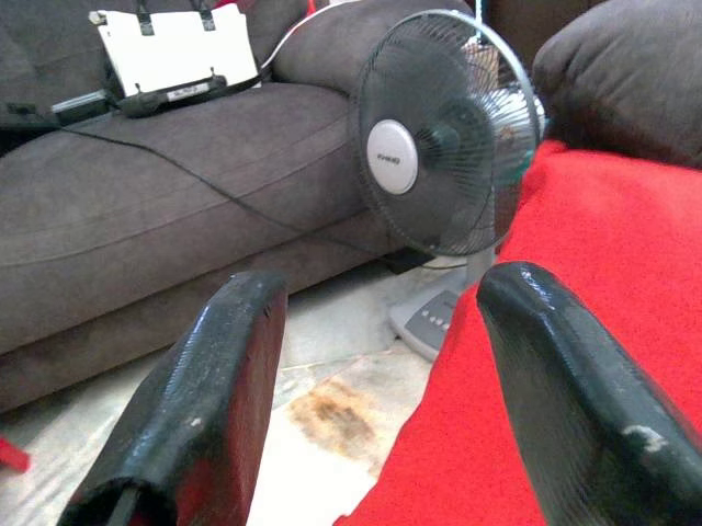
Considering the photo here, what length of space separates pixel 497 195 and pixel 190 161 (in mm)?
471

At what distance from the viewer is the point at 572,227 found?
13.81 inches

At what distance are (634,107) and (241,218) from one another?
56.6cm

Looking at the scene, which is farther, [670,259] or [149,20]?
[149,20]

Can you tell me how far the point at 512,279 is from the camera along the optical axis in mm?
91

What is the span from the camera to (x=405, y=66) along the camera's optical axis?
570mm

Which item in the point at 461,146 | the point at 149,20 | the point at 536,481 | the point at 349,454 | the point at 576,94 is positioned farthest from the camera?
the point at 149,20

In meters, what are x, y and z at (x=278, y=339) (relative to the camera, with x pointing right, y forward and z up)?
(-0.016, 0.095, -0.016)

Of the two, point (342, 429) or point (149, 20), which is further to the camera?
point (149, 20)

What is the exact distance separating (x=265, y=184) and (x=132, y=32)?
47.3 centimetres

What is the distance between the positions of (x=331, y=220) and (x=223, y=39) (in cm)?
47.7

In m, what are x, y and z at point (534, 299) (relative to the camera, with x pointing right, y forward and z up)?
(0.032, 0.079, -0.006)

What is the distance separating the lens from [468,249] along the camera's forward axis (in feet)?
2.038

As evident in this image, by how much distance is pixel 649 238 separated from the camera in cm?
30.4

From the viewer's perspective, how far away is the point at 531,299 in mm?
80

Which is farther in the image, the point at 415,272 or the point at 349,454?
the point at 415,272

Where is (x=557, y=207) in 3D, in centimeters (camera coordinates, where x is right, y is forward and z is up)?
(16.9, 36.8, 4.7)

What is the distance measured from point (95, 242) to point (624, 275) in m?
0.672

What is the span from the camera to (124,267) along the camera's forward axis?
68.7cm

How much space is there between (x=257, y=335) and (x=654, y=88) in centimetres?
38.1

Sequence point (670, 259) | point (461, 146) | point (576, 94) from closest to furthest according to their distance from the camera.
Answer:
point (670, 259) < point (576, 94) < point (461, 146)

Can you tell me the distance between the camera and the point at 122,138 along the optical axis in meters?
0.726

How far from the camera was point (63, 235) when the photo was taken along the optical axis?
640 mm
